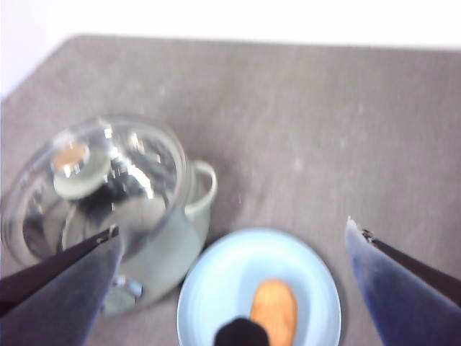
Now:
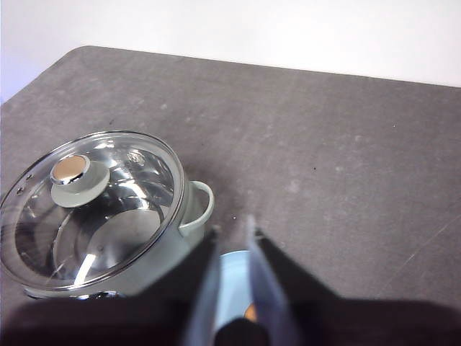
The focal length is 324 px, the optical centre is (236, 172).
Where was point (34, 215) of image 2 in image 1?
[41, 210]
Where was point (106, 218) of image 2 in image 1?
[112, 208]
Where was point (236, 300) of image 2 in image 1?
[246, 280]
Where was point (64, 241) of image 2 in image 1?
[72, 232]
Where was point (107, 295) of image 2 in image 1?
[118, 285]
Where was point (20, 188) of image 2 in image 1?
[24, 183]
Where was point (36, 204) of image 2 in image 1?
[42, 198]
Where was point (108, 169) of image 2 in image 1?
[108, 156]
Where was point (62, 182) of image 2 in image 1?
[63, 173]
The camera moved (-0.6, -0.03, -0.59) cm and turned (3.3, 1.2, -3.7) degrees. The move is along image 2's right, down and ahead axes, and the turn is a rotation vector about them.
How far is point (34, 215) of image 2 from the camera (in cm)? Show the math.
Match in image 1: (41, 210)
Lens distortion: small
Corrected for the turn = (41, 210) rotated by (-3.3, -1.2, 3.7) degrees = (27, 216)
Shift in x = 27 - 34 = -7 px, too small to triangulate
Estimated depth ~ 44.7 cm
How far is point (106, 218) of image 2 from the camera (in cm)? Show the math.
Match in image 1: (112, 208)
Lens distortion: small
Corrected for the turn = (112, 208) rotated by (-3.3, -1.2, 3.7) degrees = (100, 219)
Shift in x = 100 - 106 = -6 px, too small to triangulate
Estimated depth ~ 53.0 cm
